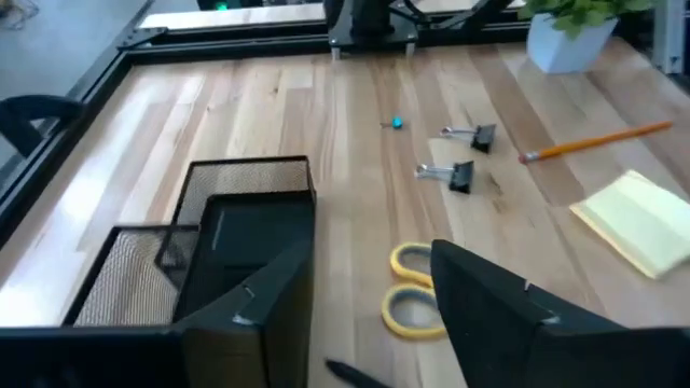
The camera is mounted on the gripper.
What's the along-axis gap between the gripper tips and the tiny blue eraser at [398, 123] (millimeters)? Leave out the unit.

308

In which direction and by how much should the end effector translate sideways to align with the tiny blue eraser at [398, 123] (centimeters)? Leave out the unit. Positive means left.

-4.7

